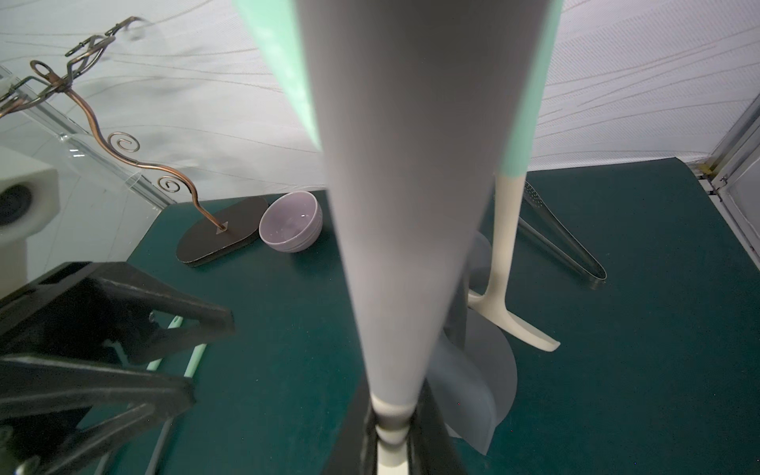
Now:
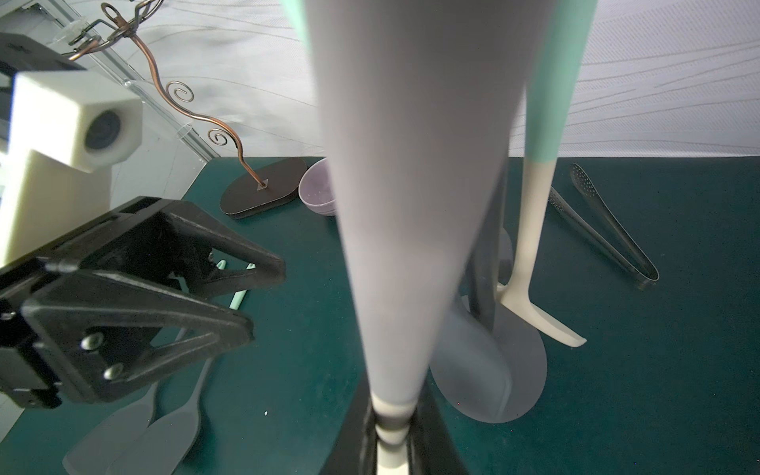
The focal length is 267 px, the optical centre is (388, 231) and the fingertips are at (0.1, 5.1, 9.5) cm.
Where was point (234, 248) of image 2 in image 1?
[174, 306]
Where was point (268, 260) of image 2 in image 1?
[212, 314]
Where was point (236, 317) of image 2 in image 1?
[172, 382]
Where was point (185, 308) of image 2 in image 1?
[112, 382]
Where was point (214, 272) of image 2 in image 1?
[156, 333]
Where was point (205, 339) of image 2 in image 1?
[139, 411]
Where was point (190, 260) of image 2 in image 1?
[126, 325]
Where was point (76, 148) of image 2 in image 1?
out of view
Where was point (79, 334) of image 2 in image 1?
out of view
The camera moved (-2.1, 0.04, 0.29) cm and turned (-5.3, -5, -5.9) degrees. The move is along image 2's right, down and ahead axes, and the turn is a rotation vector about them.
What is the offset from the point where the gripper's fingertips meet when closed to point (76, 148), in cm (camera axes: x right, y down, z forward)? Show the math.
Match in image 1: out of view, so can't triangulate
Estimated depth ≈ 10.8 cm
Right of the camera ≈ -12.7 cm
Down from the camera ≈ -3.1 cm
From the fingertips = (right, down, depth) - fingertips = (-12.7, -3.1, 10.8) - (0.1, 5.1, 9.5) = (-12.8, -8.2, 1.3) cm
Between the fingers? no
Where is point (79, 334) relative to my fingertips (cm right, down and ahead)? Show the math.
Match in image 1: out of view, so can't triangulate
Estimated depth ≈ 12.0 cm
Right of the camera ≈ -13.9 cm
Down from the camera ≈ 4.3 cm
From the fingertips = (right, down, depth) - fingertips = (-13.9, 4.3, 12.0) - (0.1, 5.1, 9.5) = (-14.0, -0.8, 2.5) cm
Between the fingers? no
